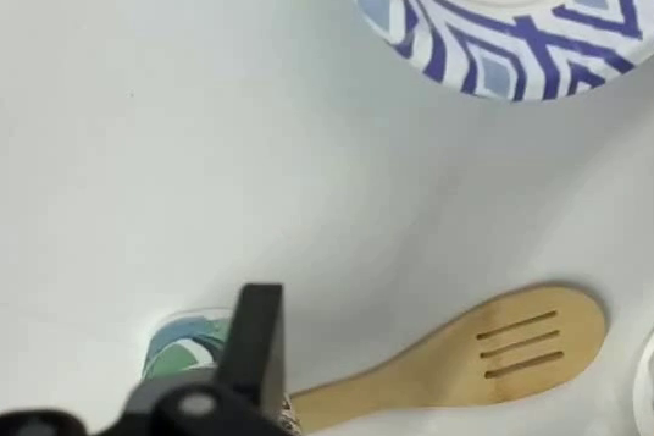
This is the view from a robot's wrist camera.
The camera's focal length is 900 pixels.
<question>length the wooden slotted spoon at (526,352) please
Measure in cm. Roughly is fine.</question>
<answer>16 cm.</answer>
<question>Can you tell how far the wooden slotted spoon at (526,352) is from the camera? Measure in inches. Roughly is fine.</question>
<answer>17 in.</answer>
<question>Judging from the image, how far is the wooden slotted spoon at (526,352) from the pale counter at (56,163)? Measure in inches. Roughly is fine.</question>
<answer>9 in.</answer>
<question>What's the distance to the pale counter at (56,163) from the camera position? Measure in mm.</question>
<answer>352 mm.</answer>
